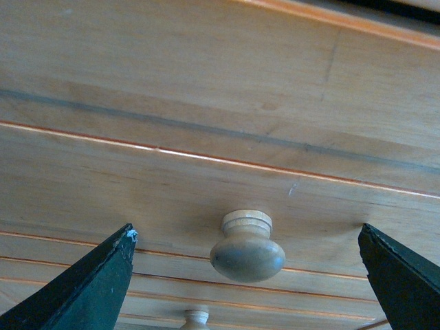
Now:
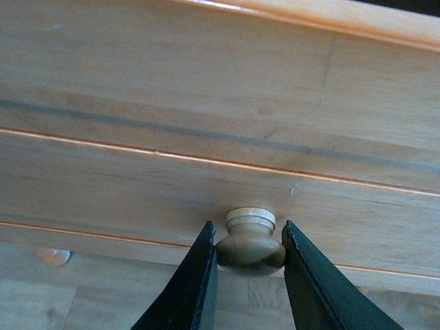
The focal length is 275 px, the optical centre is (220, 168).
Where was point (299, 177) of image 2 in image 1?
moved
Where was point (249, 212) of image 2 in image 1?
moved
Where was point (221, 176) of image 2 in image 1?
moved
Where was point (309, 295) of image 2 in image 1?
on the gripper
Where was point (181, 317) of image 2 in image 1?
on the gripper
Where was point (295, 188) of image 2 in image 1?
moved
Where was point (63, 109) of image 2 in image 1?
moved
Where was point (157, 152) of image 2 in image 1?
moved
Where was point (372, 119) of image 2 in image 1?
moved
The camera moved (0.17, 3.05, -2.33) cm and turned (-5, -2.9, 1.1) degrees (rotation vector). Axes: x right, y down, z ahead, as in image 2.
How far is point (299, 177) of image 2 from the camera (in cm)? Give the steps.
In image 1: it moved, so can't triangulate
Estimated depth ≈ 7.9 cm
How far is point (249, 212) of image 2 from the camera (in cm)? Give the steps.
In image 1: it moved, so can't triangulate
Estimated depth ≈ 9.3 cm
